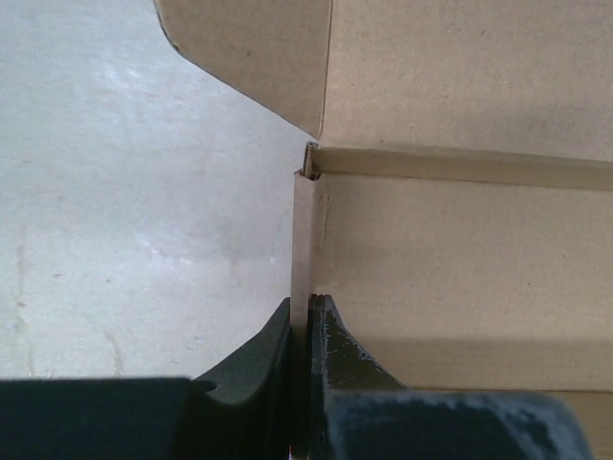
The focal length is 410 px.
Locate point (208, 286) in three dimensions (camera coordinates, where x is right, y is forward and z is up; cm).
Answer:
(-4.2, 17.9, -2.4)

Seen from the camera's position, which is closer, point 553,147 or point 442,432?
point 442,432

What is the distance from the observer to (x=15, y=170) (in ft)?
0.534

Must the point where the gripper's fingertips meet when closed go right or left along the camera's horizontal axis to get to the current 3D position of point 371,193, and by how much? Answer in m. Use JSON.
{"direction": "right", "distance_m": 0.024}

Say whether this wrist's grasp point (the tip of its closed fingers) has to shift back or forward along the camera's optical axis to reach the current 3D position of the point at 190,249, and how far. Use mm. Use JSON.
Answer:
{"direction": "forward", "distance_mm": 24}

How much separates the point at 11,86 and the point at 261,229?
10.1cm

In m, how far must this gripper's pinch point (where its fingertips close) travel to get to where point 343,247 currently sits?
0.028

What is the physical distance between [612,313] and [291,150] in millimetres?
154

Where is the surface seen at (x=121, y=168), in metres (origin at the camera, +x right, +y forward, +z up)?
(-0.070, 0.160, 0.023)

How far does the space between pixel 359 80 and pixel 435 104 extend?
2.8 centimetres

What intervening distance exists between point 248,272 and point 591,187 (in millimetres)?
142

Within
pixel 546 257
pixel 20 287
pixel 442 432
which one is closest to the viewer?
pixel 442 432

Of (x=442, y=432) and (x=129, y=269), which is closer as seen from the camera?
(x=442, y=432)

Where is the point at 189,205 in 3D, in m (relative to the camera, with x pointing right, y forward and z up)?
(-0.046, 0.165, 0.010)

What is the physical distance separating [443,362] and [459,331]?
0.017m

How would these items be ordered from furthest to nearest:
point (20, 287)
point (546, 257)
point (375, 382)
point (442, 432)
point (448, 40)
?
point (20, 287) → point (546, 257) → point (448, 40) → point (375, 382) → point (442, 432)

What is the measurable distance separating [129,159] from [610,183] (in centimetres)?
18.4

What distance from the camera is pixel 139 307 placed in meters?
0.185

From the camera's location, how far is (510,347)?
177 mm

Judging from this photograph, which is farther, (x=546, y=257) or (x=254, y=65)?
(x=546, y=257)

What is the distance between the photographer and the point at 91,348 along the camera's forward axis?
0.196 meters

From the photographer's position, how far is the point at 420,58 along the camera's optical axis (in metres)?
0.136

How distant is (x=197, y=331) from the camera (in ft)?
0.620

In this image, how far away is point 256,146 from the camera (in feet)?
0.507

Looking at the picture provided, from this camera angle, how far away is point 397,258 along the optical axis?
16.6 centimetres

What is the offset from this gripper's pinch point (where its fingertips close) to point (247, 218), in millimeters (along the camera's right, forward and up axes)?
(-25, 18, 30)

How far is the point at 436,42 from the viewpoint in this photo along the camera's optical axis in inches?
5.25
